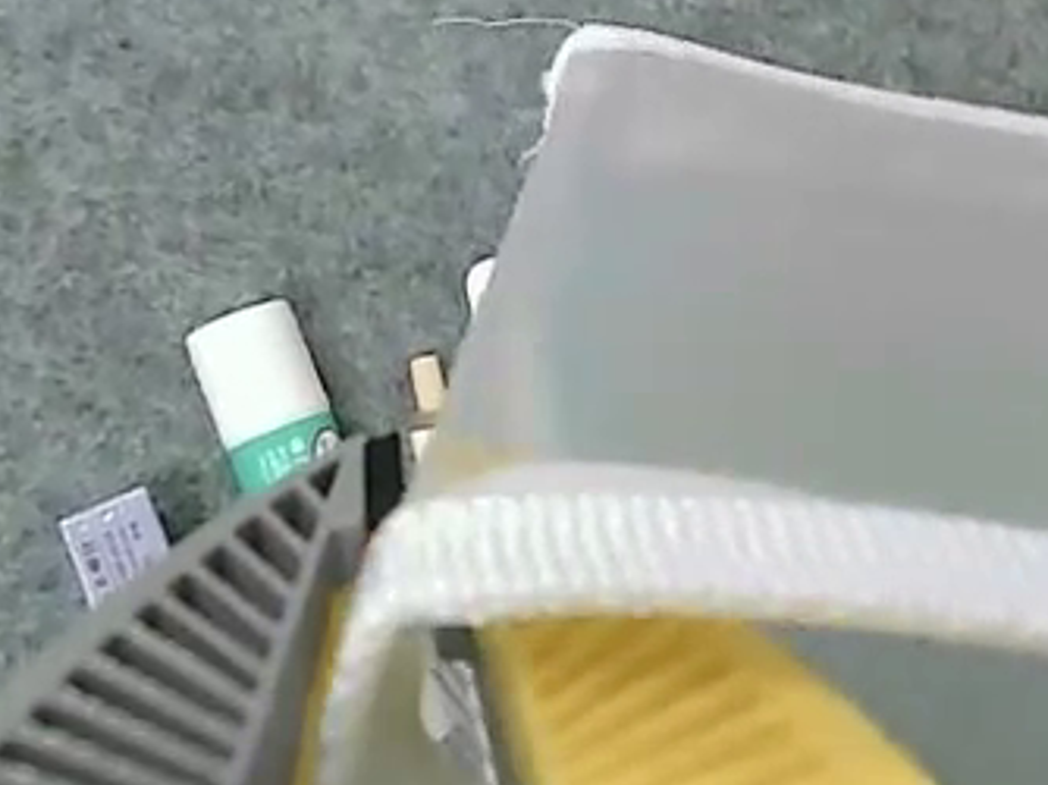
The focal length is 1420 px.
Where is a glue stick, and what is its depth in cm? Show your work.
Pixel: (258, 394)
Opposite edges: (210, 416), (318, 373)
Span in pixels = sqrt((318 - 210)**2 + (416 - 373)**2) = 116 px
Actual span ~ 2.0 cm
Depth = focal length * actual span / span in pixels = 1420 * 2.0 / 116 = 24.5 cm
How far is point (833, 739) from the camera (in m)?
0.088
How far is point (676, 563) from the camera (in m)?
0.101
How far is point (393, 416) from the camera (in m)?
0.263
